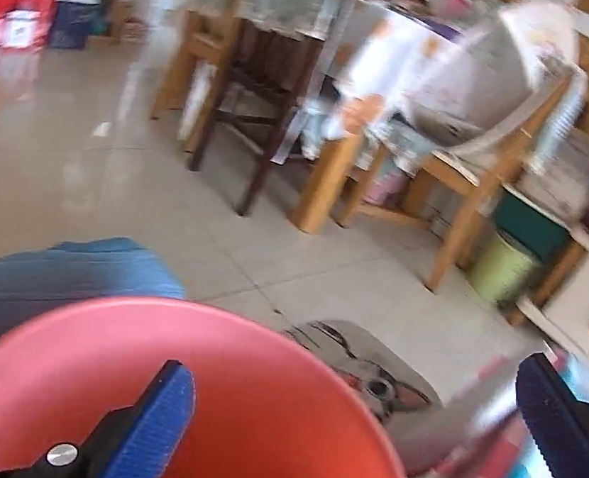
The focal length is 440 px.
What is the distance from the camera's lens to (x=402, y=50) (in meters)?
1.171

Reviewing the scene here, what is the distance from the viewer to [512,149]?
47.23 inches

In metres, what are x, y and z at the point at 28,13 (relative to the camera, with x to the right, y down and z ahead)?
(-1.624, -1.312, 1.968)

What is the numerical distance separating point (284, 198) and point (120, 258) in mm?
1353

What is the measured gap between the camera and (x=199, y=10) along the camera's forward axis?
144.1 cm

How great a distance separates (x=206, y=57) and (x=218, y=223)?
0.708 meters

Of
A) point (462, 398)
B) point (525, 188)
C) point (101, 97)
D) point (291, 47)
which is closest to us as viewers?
point (462, 398)

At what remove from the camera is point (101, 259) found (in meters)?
0.304

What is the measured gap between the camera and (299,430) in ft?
0.778

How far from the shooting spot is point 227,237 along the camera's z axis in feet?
4.232

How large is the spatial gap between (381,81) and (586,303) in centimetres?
101.5

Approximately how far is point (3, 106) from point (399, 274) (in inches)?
68.50

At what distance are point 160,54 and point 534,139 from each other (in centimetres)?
260.3

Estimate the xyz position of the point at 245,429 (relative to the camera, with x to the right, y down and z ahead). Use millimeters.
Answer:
(-34, 119, 254)

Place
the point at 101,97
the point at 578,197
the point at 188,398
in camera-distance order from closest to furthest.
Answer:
the point at 188,398, the point at 578,197, the point at 101,97

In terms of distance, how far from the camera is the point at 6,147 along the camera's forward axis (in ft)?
4.058

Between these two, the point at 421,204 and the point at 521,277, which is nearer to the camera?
the point at 521,277

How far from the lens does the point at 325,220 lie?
1.612 meters

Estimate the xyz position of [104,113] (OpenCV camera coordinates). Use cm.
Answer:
(-85.2, -54.6, 174.4)

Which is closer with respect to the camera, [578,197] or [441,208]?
[578,197]

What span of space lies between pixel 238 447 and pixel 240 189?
137.4 cm

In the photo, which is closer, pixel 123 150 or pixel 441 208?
pixel 123 150

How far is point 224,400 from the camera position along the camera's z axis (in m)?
0.255
